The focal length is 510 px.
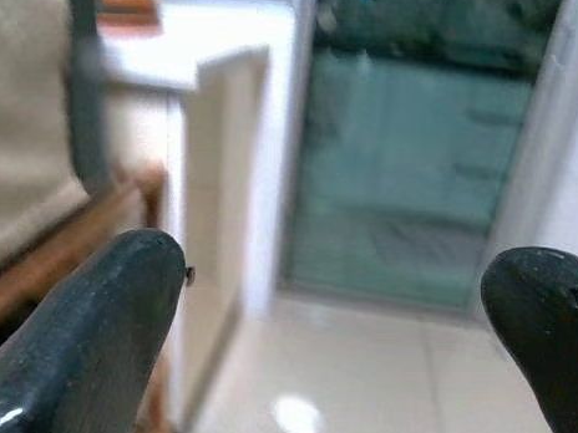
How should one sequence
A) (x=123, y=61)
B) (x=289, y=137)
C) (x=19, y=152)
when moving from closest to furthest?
(x=19, y=152) → (x=123, y=61) → (x=289, y=137)

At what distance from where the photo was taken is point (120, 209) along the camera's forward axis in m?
0.620

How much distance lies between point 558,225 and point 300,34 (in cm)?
67.5

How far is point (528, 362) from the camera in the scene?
0.287 ft

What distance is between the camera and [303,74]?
1.139 meters

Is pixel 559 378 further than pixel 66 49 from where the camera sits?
No

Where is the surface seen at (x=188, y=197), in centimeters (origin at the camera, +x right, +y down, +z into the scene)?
(-15.7, -3.0, 78.0)

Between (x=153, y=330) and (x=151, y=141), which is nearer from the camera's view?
(x=153, y=330)

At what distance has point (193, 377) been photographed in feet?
3.277

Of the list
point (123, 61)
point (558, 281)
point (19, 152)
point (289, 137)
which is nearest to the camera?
point (558, 281)

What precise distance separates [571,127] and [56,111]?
0.929 meters

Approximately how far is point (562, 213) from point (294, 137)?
601mm

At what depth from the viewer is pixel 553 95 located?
1000mm

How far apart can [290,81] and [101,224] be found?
0.647m

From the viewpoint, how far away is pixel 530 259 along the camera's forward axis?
8.8cm

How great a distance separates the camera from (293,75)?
1097 millimetres

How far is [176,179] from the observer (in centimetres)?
73.6

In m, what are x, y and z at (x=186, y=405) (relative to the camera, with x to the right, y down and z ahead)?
(-0.205, 0.374, 0.989)

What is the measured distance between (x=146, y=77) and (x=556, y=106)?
0.799 m

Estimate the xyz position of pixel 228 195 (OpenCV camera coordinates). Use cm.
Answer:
(-12.3, -4.1, 100.8)

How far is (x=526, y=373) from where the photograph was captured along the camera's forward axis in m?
0.090

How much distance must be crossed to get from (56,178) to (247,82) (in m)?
0.558
